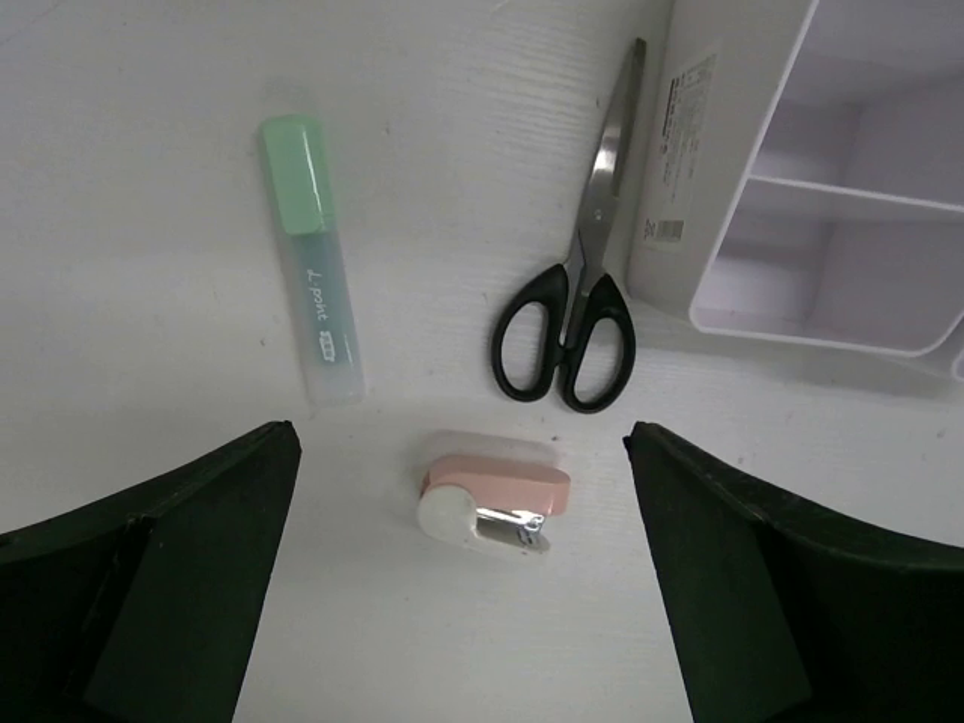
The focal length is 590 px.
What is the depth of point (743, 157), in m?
0.164
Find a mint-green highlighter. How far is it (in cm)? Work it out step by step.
Position in the image: (292, 143)
Opposite edges: (287, 117), (336, 402)
Apparent size = sqrt((336 - 287)^2 + (402 - 117)^2) = 289 px
Physical size: about 11.6 cm
Distance from the camera = focal length * physical size / apparent size = 590 * 11.6 / 289 = 23.7 cm
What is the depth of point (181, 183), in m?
0.236
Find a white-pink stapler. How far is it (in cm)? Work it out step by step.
Position in the image: (490, 505)
Opposite edges: (422, 493), (553, 515)
Apparent size = sqrt((553 - 422)^2 + (515 - 493)^2) = 133 px
Physical size: about 5.8 cm
Distance from the camera = focal length * physical size / apparent size = 590 * 5.8 / 133 = 25.7 cm
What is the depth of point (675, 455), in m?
0.116
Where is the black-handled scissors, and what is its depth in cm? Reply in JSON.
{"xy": [577, 292], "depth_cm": 25.7}
